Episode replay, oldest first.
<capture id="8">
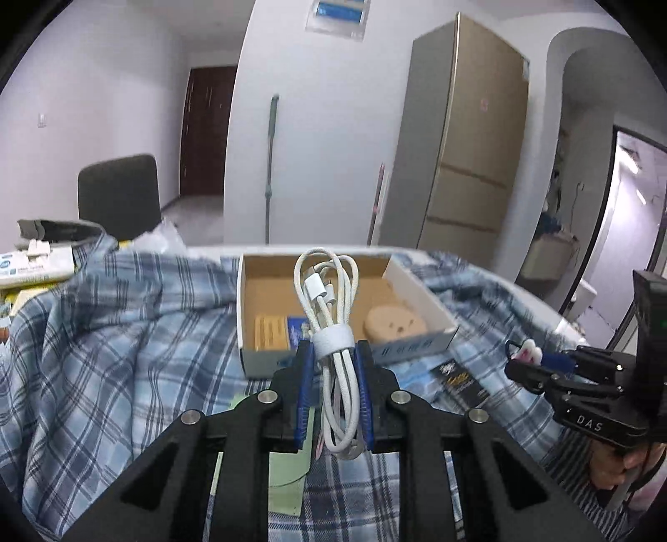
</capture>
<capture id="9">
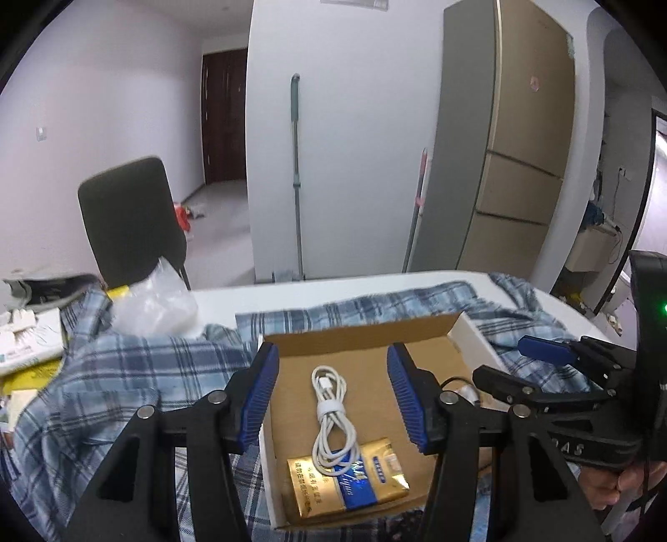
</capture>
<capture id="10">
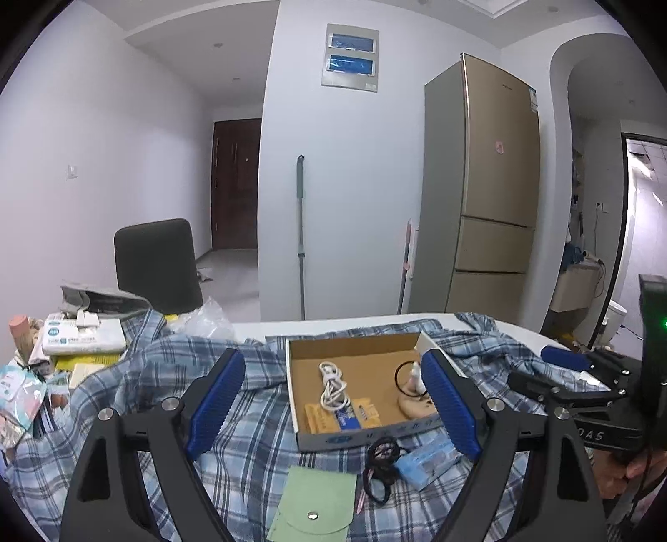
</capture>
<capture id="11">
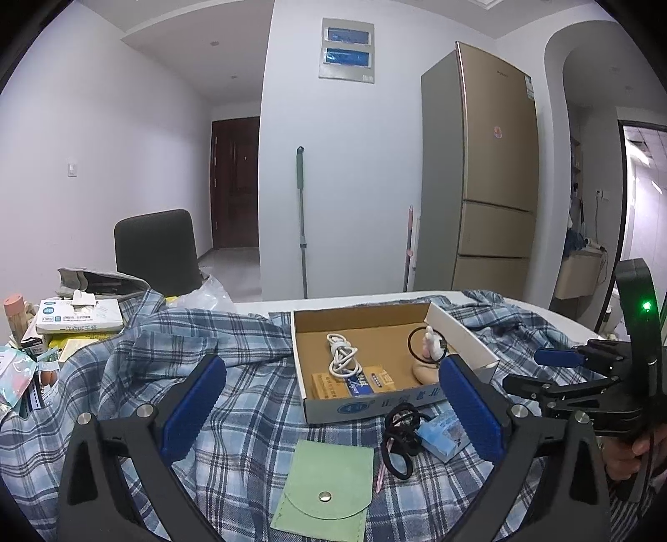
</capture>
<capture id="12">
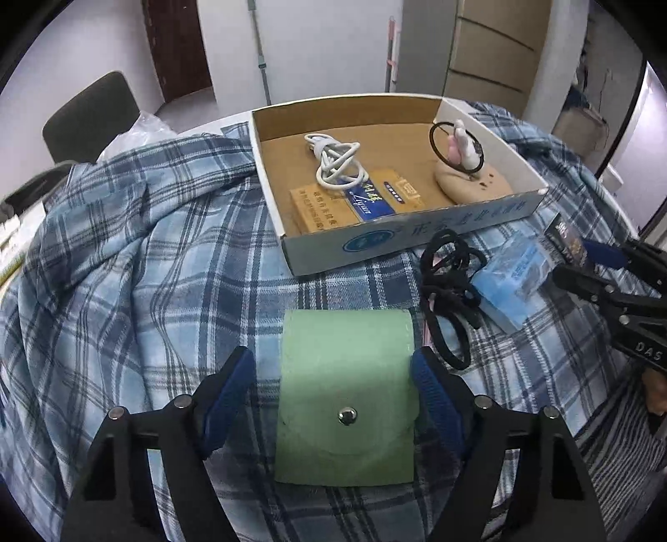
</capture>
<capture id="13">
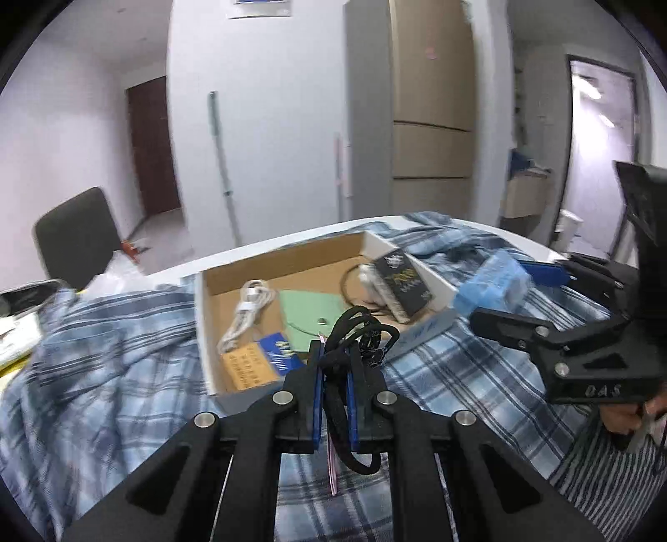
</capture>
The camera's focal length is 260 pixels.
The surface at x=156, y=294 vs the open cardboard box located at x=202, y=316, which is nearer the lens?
open cardboard box located at x=202, y=316
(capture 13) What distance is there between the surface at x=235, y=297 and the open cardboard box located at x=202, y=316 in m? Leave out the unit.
0.084
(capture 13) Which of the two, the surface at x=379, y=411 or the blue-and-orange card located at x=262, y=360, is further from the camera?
blue-and-orange card located at x=262, y=360
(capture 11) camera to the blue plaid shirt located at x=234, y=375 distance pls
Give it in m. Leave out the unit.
0.284
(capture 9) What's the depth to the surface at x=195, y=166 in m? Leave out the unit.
3.035
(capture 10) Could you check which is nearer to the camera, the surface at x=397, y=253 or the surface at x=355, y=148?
surface at x=355, y=148
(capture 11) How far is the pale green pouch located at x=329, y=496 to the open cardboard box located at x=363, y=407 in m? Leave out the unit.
0.097
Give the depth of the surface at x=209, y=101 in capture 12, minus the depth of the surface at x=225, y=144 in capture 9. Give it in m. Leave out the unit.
-0.949
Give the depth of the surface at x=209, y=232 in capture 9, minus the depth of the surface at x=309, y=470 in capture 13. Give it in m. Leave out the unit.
2.100
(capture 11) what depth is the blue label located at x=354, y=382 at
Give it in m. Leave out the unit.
0.268
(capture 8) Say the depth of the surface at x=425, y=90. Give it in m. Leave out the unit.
0.958
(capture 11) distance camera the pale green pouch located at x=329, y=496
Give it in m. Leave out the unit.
0.149
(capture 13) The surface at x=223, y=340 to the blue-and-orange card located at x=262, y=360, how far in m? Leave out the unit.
0.053
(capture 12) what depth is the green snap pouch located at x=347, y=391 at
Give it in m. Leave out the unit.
0.119
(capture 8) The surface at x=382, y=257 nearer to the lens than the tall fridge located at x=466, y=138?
yes
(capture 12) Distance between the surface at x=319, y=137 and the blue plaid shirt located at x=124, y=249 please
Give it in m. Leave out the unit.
0.202
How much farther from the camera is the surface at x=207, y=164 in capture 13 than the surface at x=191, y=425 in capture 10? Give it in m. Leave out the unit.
1.031
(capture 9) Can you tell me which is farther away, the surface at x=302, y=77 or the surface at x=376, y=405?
surface at x=302, y=77
